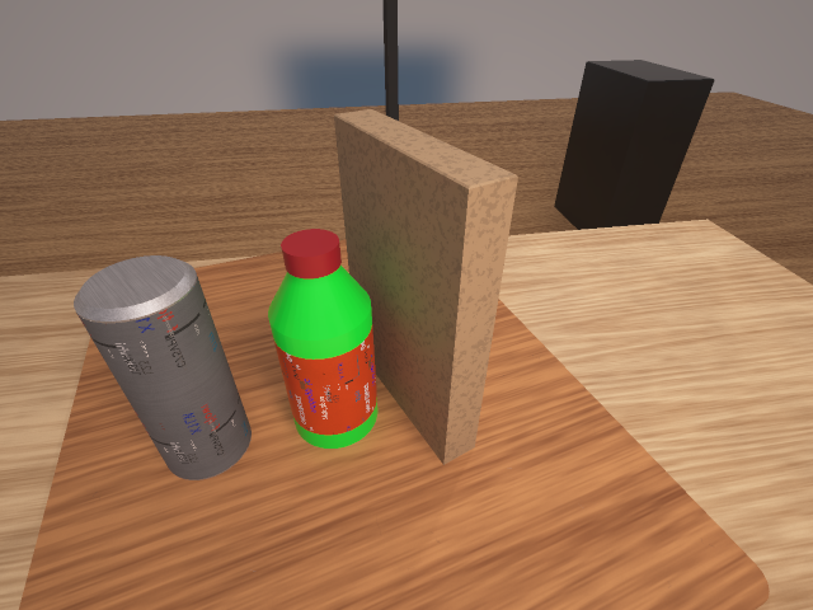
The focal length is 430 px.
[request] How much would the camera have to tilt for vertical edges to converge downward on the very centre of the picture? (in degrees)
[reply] 53 deg
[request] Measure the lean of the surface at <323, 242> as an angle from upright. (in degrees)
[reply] 90 deg
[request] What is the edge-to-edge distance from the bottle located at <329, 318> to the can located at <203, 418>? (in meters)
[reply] 0.03 meters
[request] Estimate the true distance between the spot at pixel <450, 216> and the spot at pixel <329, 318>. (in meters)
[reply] 0.09 meters
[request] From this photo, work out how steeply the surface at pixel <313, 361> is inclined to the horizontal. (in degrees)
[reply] 89 deg
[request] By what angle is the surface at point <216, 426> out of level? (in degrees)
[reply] 90 deg
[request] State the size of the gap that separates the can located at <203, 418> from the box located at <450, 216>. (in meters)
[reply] 0.10 meters
